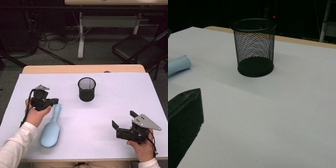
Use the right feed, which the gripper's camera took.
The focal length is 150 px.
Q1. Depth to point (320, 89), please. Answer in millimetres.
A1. Somewhere near 275 millimetres.

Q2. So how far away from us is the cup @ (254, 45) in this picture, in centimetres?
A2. 28 centimetres, roughly.

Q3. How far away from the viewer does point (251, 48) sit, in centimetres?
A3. 28 centimetres, roughly.

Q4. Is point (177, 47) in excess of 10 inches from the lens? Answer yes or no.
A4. Yes

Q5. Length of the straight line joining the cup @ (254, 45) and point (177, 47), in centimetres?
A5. Roughly 31 centimetres in a straight line.

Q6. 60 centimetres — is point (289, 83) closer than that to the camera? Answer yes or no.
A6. Yes

